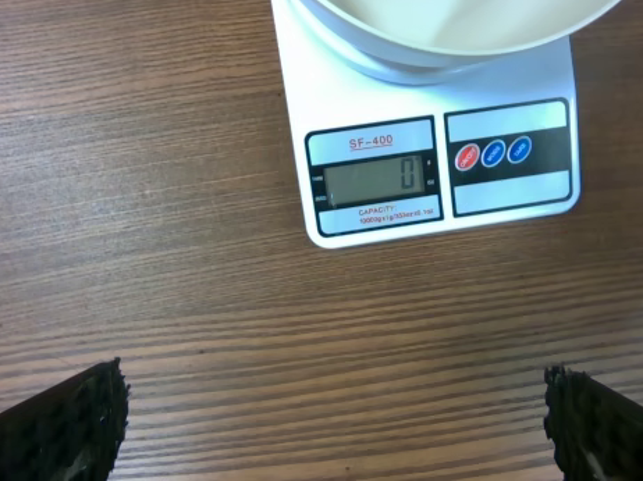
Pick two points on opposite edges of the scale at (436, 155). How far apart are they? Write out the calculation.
Physical span ~ 15.0 cm
Opposite edges: (290, 116), (572, 74)
Span in pixels = sqrt((572 - 290)**2 + (116 - 74)**2) = 285 px
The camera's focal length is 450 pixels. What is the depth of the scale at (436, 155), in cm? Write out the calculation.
Distance from the camera = focal length * physical span / span in pixels = 450 * 15.0 / 285 = 23.7 cm
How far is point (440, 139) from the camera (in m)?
0.24
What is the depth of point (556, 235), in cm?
26.5
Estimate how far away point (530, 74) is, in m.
0.23
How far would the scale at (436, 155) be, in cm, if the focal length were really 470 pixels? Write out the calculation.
Distance from the camera = focal length * physical span / span in pixels = 470 * 15.0 / 285 = 24.7 cm
